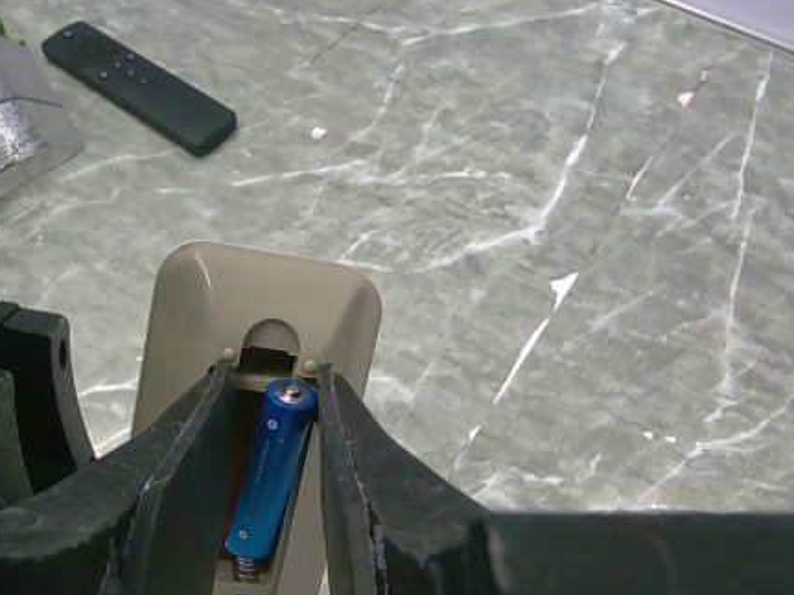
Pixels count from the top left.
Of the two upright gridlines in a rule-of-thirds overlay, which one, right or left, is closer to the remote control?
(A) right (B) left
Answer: B
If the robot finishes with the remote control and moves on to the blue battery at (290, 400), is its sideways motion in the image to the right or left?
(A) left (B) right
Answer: B
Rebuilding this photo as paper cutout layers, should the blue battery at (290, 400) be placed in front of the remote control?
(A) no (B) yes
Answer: B
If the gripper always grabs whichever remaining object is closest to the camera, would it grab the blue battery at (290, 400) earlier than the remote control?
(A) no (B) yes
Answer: B
